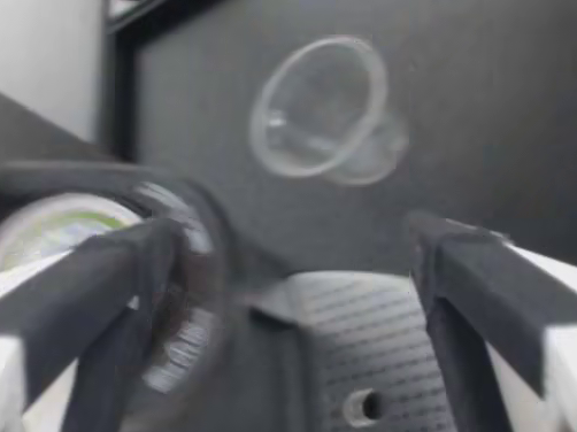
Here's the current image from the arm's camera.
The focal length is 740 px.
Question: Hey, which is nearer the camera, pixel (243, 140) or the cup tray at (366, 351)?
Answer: The cup tray at (366, 351)

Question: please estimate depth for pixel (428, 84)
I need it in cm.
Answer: Approximately 48.1 cm

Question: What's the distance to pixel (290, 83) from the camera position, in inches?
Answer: Approximately 18.6 in

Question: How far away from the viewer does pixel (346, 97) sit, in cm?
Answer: Approximately 50.3 cm

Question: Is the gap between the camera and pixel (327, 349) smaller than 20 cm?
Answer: No

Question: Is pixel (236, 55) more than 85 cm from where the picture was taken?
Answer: No

